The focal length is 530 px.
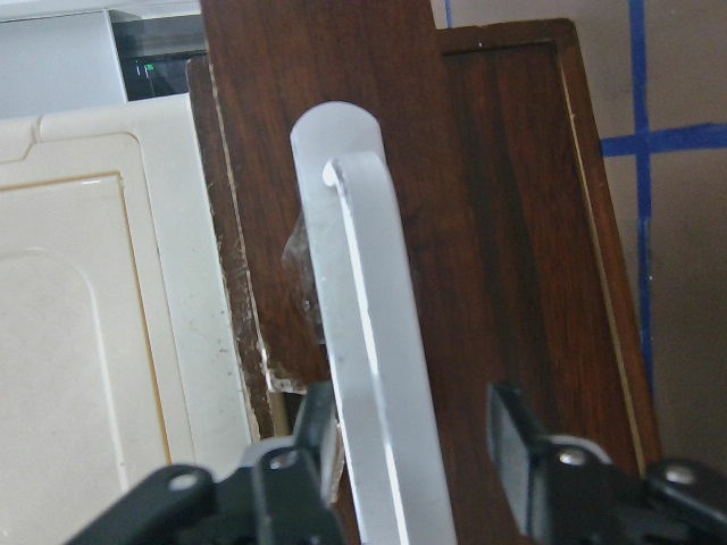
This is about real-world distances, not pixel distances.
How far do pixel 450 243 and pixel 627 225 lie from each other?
0.440ft

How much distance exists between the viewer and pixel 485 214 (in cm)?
27.4

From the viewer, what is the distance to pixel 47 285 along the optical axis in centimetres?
25.0

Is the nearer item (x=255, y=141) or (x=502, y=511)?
(x=255, y=141)

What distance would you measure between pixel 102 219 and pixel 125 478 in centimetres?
12.3

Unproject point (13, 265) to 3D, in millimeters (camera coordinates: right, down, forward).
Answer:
(-169, -3, 248)

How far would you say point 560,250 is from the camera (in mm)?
278

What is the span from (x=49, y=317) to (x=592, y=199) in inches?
10.91

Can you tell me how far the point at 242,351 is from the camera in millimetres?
254

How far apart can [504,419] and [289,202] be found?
0.097 m

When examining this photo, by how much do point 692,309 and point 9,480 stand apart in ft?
1.065

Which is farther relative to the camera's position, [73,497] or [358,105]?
[73,497]

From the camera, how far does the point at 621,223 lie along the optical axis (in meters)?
0.278

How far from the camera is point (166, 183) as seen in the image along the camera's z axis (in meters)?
0.259

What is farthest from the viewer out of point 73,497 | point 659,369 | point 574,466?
point 659,369

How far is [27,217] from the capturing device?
0.820 ft

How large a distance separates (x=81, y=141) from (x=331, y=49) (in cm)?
14.6

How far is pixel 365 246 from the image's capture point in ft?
0.466

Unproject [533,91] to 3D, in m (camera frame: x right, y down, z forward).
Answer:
(0.085, -0.095, 0.281)

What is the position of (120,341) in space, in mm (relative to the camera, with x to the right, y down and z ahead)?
(-120, 34, 253)

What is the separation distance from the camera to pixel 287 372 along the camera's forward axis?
0.177m

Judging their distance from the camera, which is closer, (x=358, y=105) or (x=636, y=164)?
(x=358, y=105)

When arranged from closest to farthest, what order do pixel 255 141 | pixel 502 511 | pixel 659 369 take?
1. pixel 255 141
2. pixel 502 511
3. pixel 659 369
